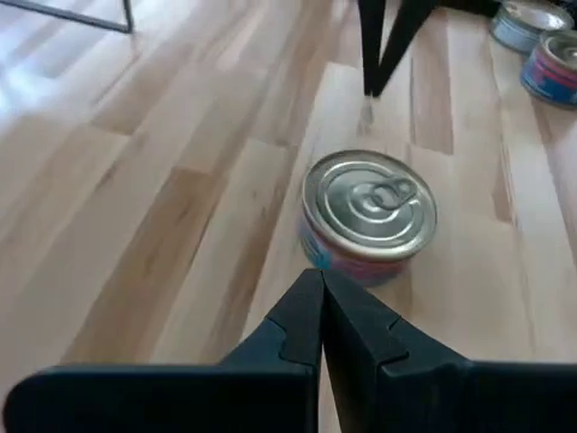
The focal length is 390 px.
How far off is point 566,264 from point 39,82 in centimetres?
45.6

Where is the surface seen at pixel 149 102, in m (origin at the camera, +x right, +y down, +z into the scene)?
(-0.121, -0.099, 0.340)

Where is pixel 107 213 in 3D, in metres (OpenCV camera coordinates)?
(-0.124, -0.002, 0.266)

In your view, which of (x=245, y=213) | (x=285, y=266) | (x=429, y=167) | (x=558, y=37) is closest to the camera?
(x=285, y=266)

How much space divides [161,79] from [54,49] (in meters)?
0.11

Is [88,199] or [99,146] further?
[99,146]

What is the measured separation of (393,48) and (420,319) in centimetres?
16.4

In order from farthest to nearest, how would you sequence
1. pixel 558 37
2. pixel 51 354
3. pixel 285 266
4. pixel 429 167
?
pixel 558 37 → pixel 429 167 → pixel 285 266 → pixel 51 354

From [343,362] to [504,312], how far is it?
0.22m

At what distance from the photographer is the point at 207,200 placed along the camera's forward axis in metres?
0.28

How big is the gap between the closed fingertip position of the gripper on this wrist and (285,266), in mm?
149

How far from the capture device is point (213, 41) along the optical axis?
1.353 ft

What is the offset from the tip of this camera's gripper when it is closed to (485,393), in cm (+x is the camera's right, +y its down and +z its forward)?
(0.8, -0.4, -7.4)

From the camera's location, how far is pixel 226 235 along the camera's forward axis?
0.27 metres

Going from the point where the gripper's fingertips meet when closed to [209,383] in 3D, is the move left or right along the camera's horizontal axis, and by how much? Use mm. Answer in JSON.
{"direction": "left", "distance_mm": 17}

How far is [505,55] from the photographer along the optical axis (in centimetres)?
46.6

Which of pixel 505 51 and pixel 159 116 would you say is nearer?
pixel 159 116

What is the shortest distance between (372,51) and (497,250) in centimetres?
17.2

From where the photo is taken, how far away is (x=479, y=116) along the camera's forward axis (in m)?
0.39

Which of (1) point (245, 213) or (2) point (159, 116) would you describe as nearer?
(1) point (245, 213)

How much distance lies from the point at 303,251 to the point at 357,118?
0.520 feet

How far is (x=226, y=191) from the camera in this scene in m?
0.29

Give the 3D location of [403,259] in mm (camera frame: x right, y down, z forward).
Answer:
(67, 25, 228)

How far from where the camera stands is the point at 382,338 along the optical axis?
6.5cm

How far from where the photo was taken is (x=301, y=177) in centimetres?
30.8

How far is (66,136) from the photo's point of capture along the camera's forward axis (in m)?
0.30

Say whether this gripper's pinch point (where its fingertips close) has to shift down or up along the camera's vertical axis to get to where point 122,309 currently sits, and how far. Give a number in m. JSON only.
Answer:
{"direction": "down", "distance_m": 0.035}
